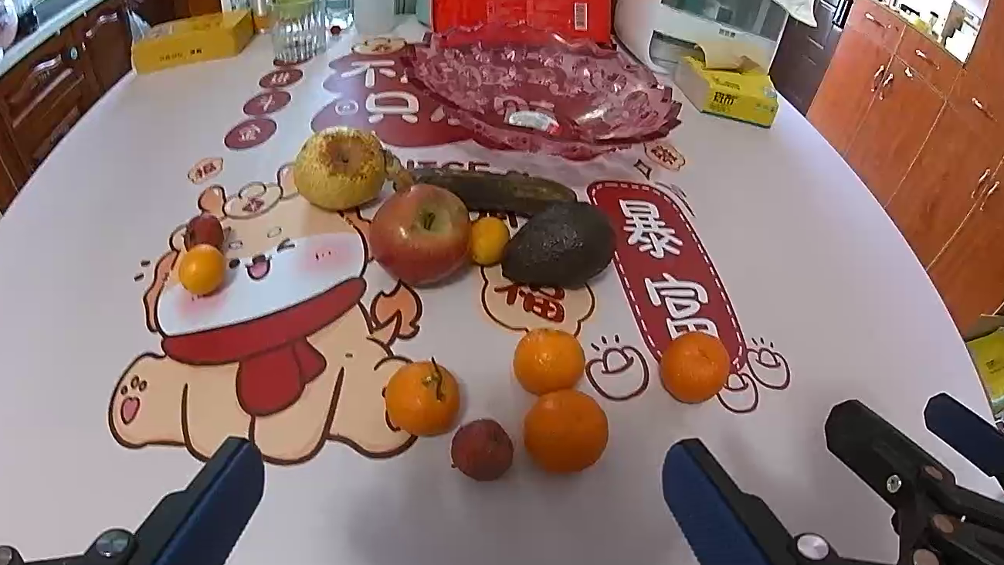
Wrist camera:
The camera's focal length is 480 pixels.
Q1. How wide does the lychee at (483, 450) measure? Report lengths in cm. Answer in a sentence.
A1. From the image, the width of the lychee at (483, 450) is estimated at 3.2 centimeters.

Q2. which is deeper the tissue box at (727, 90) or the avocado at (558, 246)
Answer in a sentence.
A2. Of the pair the tissue box at (727, 90) and the avocado at (558, 246), the one farther out is the tissue box.

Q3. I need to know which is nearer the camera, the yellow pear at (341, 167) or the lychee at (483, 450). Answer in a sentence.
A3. Between the lychee at (483, 450) and the yellow pear at (341, 167), the nearer to the camera turns out to be the lychee.

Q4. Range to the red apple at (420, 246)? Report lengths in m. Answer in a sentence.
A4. In camera coordinates, the red apple at (420, 246) has a depth of 0.282 meters.

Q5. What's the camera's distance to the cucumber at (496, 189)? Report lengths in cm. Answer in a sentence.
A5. From the lens, the cucumber at (496, 189) is about 34.7 centimeters away.

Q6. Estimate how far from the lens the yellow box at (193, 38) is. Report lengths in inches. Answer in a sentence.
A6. The camera is separated from the yellow box at (193, 38) by 20.9 inches.

